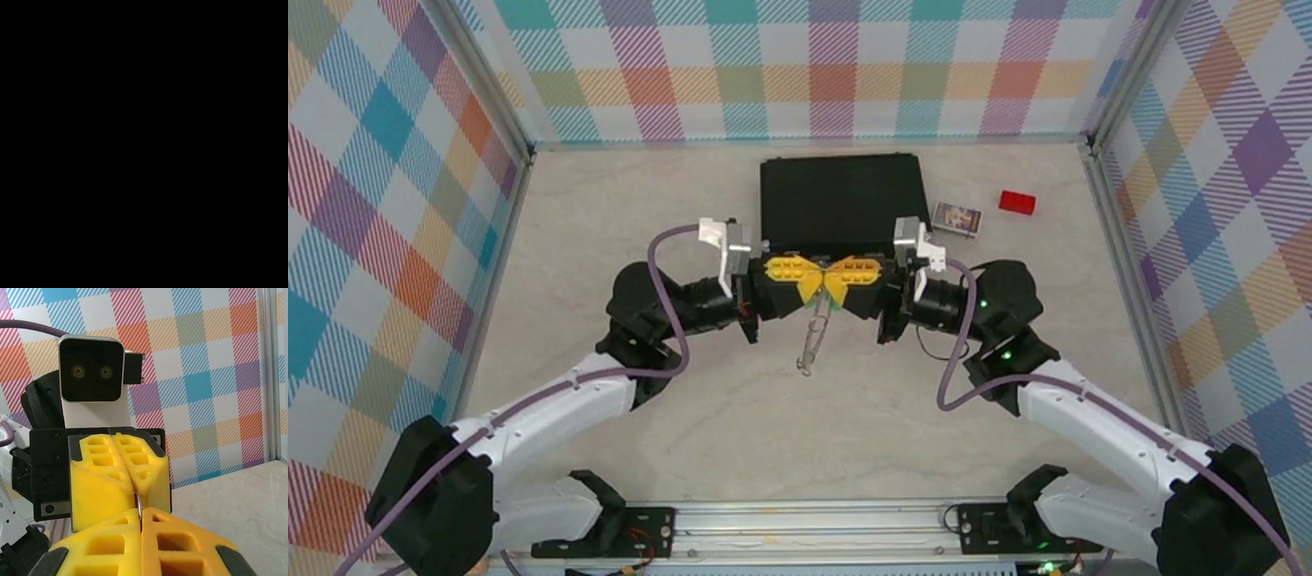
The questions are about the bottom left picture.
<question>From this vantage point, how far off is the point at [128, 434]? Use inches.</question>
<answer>6.0 inches</answer>
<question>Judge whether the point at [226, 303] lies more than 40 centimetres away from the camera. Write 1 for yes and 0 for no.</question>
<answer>1</answer>
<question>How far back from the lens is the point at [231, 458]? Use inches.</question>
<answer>33.3 inches</answer>
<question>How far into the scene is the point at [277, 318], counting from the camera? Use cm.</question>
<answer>72.4 centimetres</answer>
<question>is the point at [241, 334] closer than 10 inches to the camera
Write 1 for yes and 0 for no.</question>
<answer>0</answer>
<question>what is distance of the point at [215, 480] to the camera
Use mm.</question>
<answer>760 millimetres</answer>
